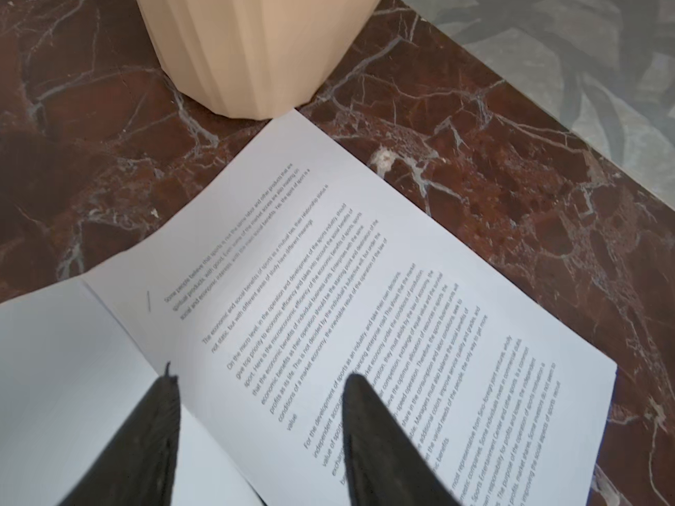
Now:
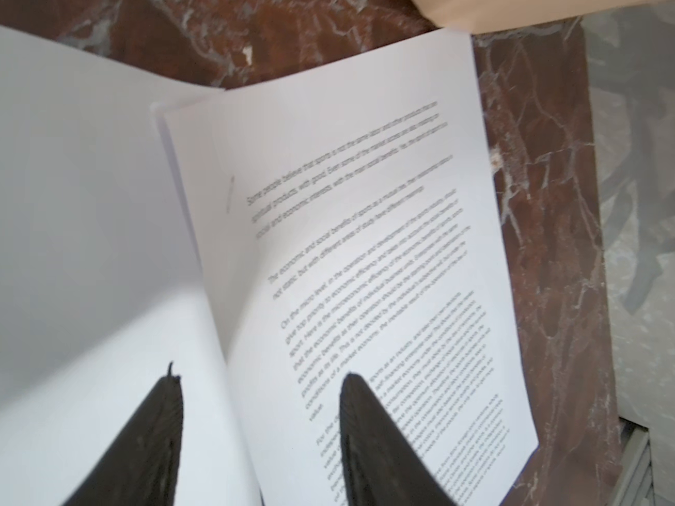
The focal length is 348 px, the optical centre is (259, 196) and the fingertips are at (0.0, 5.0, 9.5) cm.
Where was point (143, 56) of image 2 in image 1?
[99, 248]
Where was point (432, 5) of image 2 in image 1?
[255, 114]
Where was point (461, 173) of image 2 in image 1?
[343, 190]
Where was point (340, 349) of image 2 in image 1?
[293, 366]
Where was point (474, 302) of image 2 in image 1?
[421, 271]
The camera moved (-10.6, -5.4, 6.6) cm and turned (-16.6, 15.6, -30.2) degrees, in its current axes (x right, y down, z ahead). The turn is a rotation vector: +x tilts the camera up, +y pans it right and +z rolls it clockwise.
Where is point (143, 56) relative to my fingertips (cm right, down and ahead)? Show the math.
Match in image 1: (99, 248)
Lens distortion: small
Without the rotation = (99, 248) rotated by (16.6, -15.6, 30.2) degrees = (-18, 13)
Disparity in x = -18 − 143 = -161 px
Pixels from centre = -18 − 259 = -277 px
Depth = (focal length × move right − pixels from centre × move ahead) / disparity = (348 × (-10.6) − (-277) × 6.6) / (-161) = (-3688.8 − (-1828.2)) / (-161) = -1860.6 / (-161) = 11.6 cm
Right of the camera ≈ -3.9 cm
Down from the camera ≈ -4.4 cm
Offset = (right, down, depth) − fingertips = (-3.9, -4.4, 11.6) − (0.0, 5.0, 9.5) = (-3.9, -9.4, 2.1) cm
Between the fingers? no
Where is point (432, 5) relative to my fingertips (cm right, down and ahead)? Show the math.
Match in image 1: (255, 114)
Lens distortion: small
Without the rotation = (255, 114) rotated by (16.6, -15.6, 30.2) degrees = (233, -18)
Disparity in x = 233 − 432 = -199 px
Pixels from centre = 233 − 259 = -26 px
Depth = (focal length × move right − pixels from centre × move ahead) / disparity = (348 × (-10.6) − (-26) × 6.6) / (-199) = (-3688.8 − (-171.6)) / (-199) = -3517.2 / (-199) = 17.7 cm
Right of the camera ≈ 8.8 cm
Down from the camera ≈ -9.1 cm
Offset = (right, down, depth) − fingertips = (8.8, -9.1, 17.7) − (0.0, 5.0, 9.5) = (8.8, -14.1, 8.2) cm
Between the fingers? no
